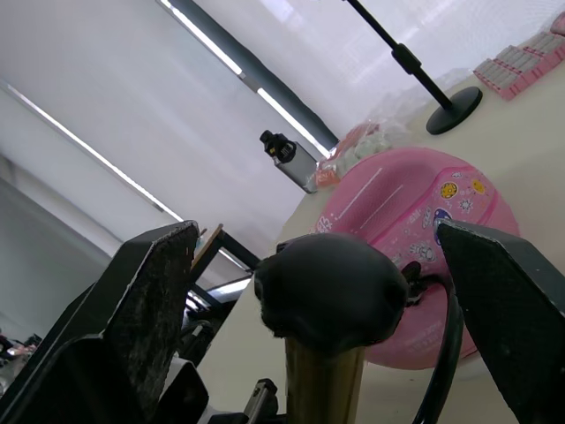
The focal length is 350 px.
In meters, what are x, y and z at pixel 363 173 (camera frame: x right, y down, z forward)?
(0.063, -0.027, 0.271)

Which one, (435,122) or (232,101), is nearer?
(435,122)

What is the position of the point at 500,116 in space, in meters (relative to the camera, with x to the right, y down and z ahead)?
(0.284, -0.119, 0.444)

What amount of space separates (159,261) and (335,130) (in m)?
0.99

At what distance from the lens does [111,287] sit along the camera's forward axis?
6.2 cm

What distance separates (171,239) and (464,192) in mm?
188

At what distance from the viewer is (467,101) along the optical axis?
52.2 centimetres

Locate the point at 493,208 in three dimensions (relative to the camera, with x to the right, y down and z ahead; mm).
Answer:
(130, 0, 210)

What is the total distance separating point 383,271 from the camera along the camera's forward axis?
0.08 metres

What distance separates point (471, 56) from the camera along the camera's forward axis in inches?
25.57

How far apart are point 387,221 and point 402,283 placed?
18.9cm

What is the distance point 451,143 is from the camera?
1.639 ft

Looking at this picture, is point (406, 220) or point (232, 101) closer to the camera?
point (406, 220)

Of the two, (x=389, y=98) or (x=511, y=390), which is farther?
(x=389, y=98)

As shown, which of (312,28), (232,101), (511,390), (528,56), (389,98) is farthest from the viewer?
(232,101)

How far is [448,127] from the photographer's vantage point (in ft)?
1.73

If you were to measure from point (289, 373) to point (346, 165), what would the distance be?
60.2cm

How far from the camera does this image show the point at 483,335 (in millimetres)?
80

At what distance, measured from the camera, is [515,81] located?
0.45m

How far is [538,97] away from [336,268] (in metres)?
0.46

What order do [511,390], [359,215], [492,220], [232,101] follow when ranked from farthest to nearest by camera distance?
[232,101] > [359,215] > [492,220] > [511,390]

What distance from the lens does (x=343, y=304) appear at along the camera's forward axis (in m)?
0.07

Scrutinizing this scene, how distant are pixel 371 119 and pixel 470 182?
0.46 m
